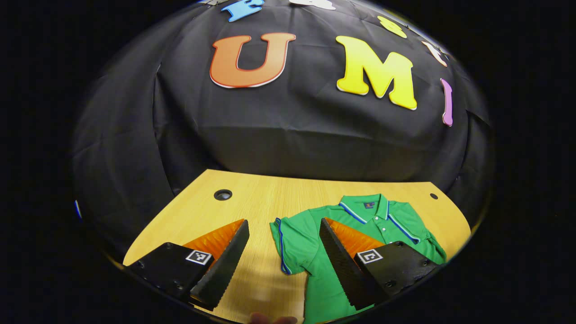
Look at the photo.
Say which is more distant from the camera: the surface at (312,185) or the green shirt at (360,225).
Out of the surface at (312,185) and the green shirt at (360,225), the one further from the camera is the surface at (312,185).
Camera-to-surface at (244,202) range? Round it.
The distance from the camera to the surface at (244,202) is 34 cm.
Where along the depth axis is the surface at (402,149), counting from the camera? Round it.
The surface at (402,149) sits 41 cm from the camera.
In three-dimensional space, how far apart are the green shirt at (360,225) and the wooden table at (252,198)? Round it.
In the real scene, the green shirt at (360,225) and the wooden table at (252,198) are separated by 28 cm, point to point.
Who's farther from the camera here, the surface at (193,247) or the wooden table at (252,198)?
In this photo, of the surface at (193,247) and the wooden table at (252,198), the more distant one is the wooden table at (252,198).
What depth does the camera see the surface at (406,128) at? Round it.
Seen from the camera, the surface at (406,128) lies at a depth of 37 cm.
